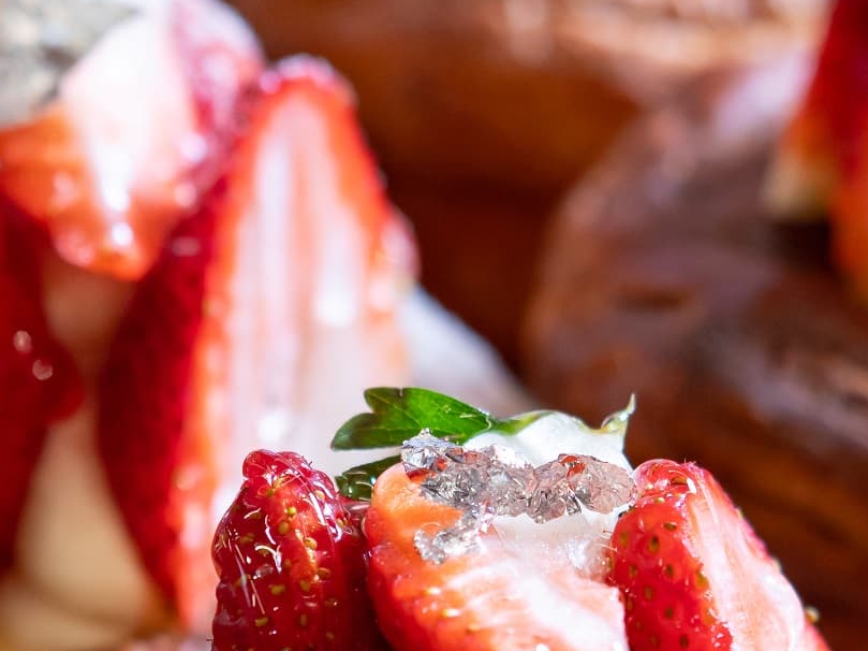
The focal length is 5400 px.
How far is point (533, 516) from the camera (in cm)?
35.2
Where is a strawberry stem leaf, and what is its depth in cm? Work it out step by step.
Location: (436, 419)
Edge pixels: (334, 442), (633, 402)
Apparent span = √((633 − 334)² + (442 − 402)²) = 302 px
Actual span ≈ 2.0 cm
Distance = focal length × actual span / apparent span = 5400 × 2.0 / 302 = 35.8 cm
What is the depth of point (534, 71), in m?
0.548
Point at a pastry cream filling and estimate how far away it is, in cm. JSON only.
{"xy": [60, 572], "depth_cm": 42.9}
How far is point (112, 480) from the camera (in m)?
0.425
